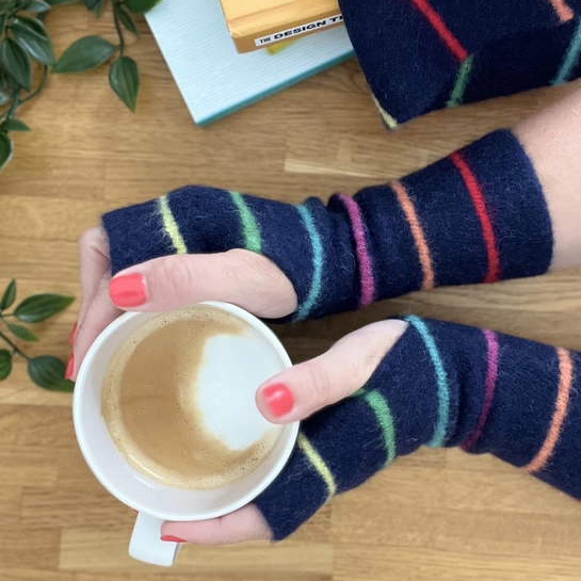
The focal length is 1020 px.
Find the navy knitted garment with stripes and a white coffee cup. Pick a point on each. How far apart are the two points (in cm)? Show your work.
Navy knitted garment with stripes: at (365, 229), depth ≈ 44.3 cm
White coffee cup: at (142, 485), depth ≈ 40.7 cm
Gap across the image ≈ 13.8 cm
Depth gap = 44.3 − 40.7 = 3.6 cm
Straight-line distance = √(gap across the image² + depth gap²) = √(13.8² + 3.6²) = 14.3 cm
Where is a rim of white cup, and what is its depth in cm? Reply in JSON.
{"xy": [87, 447], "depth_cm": 38.5}
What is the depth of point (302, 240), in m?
0.428
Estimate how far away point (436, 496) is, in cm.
47.1
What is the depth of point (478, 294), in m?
0.473
